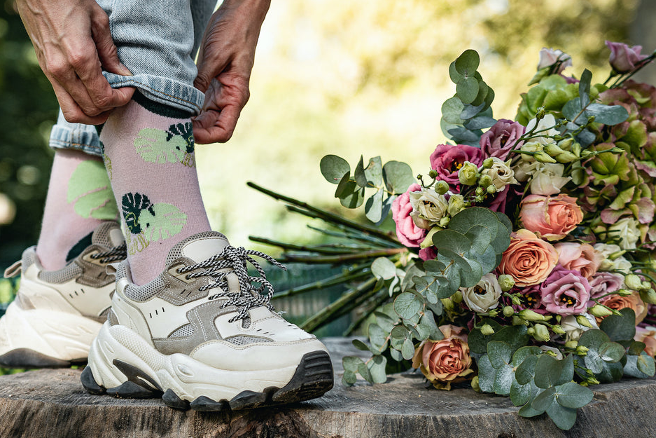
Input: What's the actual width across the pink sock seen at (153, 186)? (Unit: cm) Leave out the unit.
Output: 9.0
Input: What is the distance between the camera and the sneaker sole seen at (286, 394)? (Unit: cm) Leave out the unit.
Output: 89.3
